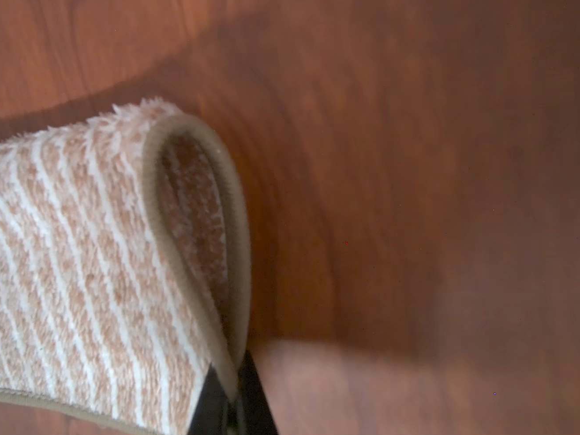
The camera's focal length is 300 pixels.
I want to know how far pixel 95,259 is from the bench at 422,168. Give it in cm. 10.6
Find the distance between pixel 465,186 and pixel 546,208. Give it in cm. 1.8
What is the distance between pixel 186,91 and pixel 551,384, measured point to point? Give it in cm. 13.0
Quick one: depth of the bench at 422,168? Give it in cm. 8.7
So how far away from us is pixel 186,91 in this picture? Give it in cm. 8.9
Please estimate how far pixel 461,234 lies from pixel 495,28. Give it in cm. 4.7
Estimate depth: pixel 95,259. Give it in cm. 9.4
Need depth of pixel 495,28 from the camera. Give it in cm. 7.6
